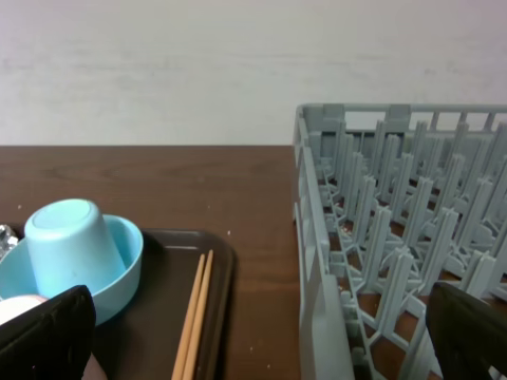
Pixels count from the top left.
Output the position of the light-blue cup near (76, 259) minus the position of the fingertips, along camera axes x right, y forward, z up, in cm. [-13.7, 17.1, -2.0]
